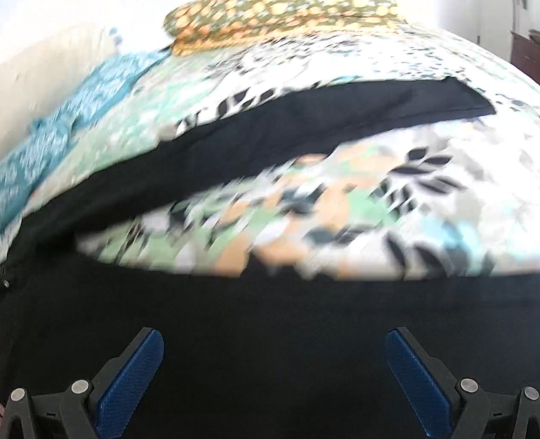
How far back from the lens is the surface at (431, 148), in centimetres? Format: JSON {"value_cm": 24.5}
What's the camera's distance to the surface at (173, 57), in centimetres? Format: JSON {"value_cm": 106.5}
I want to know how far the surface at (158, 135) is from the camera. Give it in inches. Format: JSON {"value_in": 16.5}
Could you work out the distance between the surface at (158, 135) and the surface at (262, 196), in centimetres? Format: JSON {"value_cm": 28.9}
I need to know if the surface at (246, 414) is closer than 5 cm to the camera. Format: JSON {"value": false}
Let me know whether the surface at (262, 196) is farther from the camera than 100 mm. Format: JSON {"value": true}
